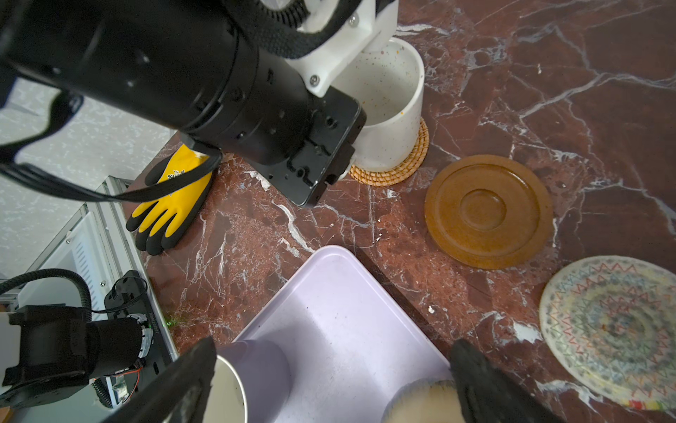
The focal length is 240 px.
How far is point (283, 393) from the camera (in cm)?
24.7
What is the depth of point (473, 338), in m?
0.222
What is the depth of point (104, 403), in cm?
34.0
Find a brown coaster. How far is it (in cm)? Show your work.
Location: (489, 213)
Edges: (488, 155), (488, 268)
Size in the image = 268 - 155 = 113 px
Real size ≈ 10.8 cm
Depth = focal length · real size / size in the image = 240 · 10.8 / 113 = 22.9 cm
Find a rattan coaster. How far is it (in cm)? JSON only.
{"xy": [393, 177], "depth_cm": 27.9}
